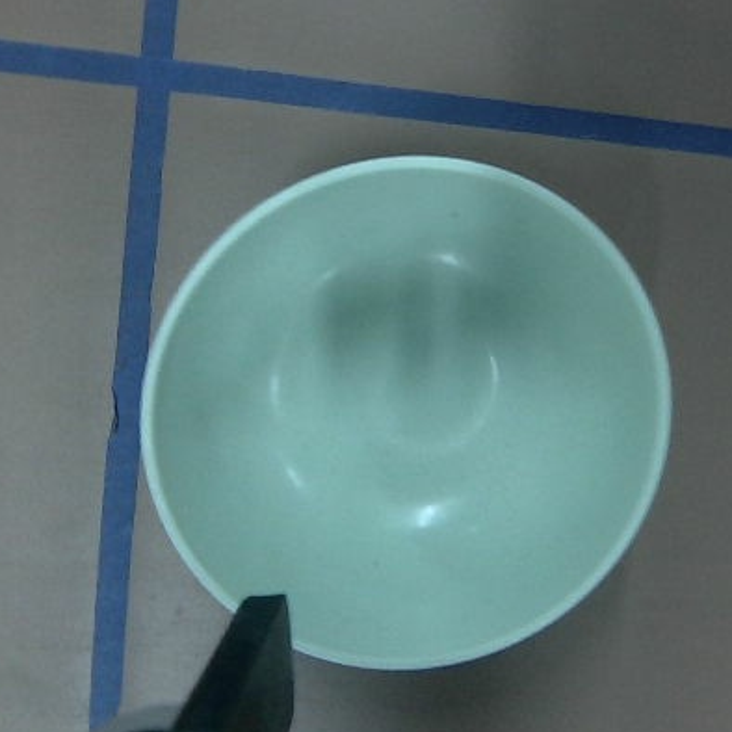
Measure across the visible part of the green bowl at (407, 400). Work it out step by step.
Physical span ≈ 14.2 cm
Edges: (185, 278), (628, 541)
Span in pixels = √((628 - 185)² + (541 - 278)²) = 515 px
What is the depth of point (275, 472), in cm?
27.1
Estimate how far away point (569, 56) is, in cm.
29.3
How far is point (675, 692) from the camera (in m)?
0.32
